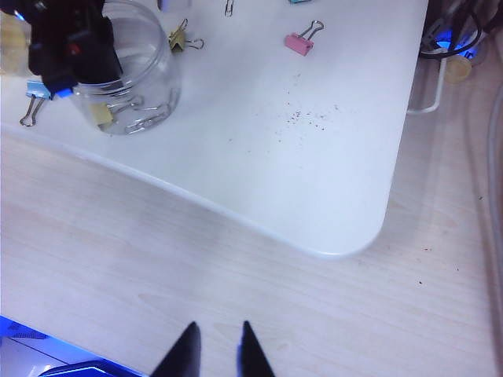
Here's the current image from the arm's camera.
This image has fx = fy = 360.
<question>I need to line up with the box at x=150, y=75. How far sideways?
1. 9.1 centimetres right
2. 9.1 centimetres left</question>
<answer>2.</answer>
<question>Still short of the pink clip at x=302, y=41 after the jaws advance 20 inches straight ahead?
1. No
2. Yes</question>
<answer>1.</answer>
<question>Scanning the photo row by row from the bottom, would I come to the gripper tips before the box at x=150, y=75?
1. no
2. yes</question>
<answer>2.</answer>
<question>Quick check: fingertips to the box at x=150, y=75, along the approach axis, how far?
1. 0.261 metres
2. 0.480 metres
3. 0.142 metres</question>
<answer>1.</answer>
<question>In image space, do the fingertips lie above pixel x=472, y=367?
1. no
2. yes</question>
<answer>2.</answer>
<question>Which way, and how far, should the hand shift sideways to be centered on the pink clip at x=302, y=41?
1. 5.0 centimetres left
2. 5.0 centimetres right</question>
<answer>2.</answer>
